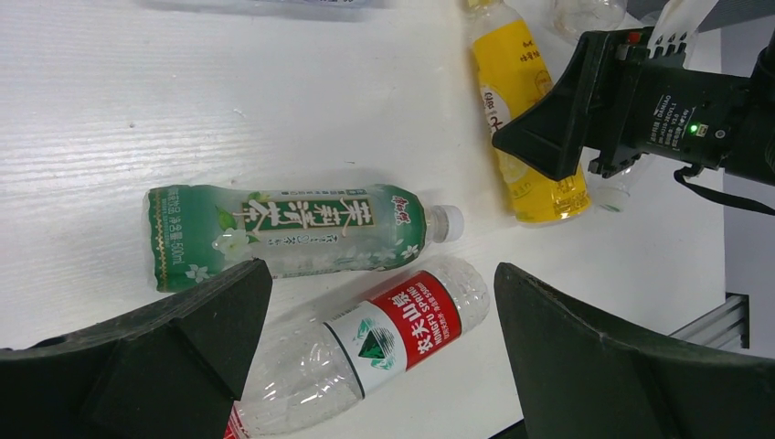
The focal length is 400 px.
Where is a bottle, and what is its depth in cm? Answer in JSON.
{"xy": [321, 369], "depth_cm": 26.8}
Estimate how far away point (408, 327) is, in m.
0.286
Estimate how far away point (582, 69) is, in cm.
25.4
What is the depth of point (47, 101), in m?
0.230
